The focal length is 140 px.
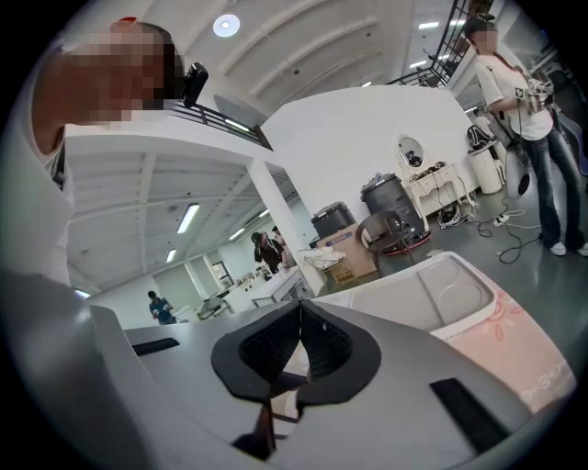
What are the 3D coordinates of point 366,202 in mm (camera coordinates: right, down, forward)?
(947, -435, 1785)

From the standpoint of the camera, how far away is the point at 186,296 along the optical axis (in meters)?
4.107

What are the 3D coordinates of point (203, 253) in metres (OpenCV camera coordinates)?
(-3.676, 0.785, 4.790)

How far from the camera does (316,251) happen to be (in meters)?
1.423

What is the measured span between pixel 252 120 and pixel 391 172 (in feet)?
16.163

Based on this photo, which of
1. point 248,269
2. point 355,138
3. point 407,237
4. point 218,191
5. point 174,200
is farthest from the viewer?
point 248,269

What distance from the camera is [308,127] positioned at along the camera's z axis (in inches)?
92.90

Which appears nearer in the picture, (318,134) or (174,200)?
(174,200)

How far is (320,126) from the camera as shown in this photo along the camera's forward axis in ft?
7.450

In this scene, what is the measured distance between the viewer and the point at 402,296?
0.277m

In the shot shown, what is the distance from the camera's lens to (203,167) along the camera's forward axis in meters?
1.792

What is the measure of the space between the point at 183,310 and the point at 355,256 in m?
5.831

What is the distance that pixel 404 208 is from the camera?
58.34 inches

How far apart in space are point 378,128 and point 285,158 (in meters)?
1.887

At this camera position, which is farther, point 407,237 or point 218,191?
point 218,191

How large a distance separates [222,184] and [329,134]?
2.314 metres

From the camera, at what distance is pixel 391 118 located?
1.757 meters
